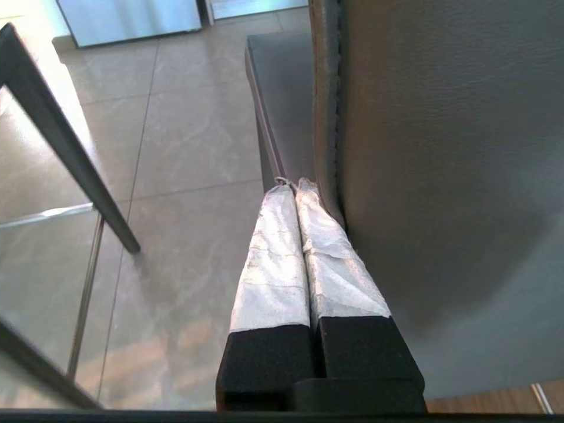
Estimate, in the real 3D scene, the distance from pixel (184, 51) to the backrest at (476, 175). Report lengths in feet. 6.5 ft
Range to pixel (206, 67), in feet? 5.6 ft
Depth-wise, pixel (184, 51) or the backrest at (476, 175): which comes first? The backrest at (476, 175)
Distance between pixel (145, 45) and pixel (235, 214) please
Report lengths in feet. 4.4 ft
Tell me if pixel (200, 37) is farther away than pixel (55, 135). Reply YES or NO. YES
How far does the camera sit from pixel (145, 45), in feet? 6.3 ft
depth check: pixel (210, 26) beyond pixel (235, 214)? Reply YES or NO. YES
